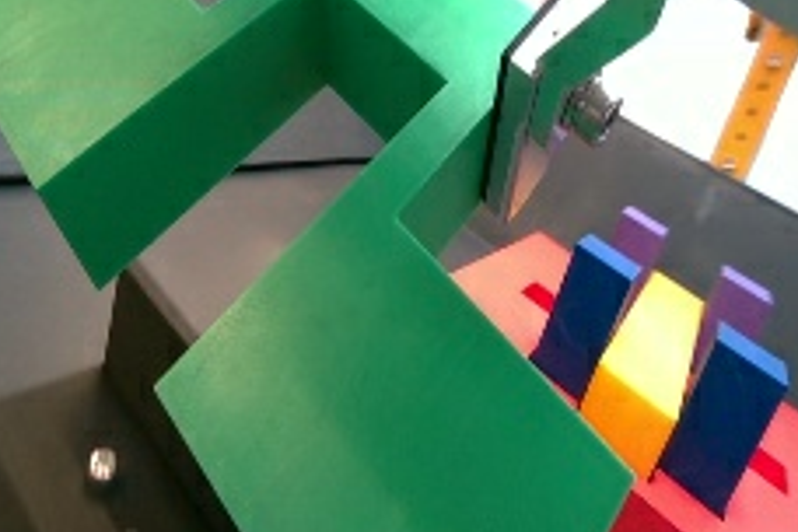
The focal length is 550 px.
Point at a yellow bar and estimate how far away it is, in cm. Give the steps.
Position in the image: (635, 393)
Edges: (608, 354), (683, 391)
Size in pixels = √((683 − 608)² + (391 − 354)²) = 84 px
True size ≈ 3.9 cm
Distance from the camera = focal length × true size ÷ size in pixels = 550 × 3.9 ÷ 84 = 25.5 cm
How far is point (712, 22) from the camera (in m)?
1.063
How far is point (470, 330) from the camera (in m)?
0.088
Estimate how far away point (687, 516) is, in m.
0.239
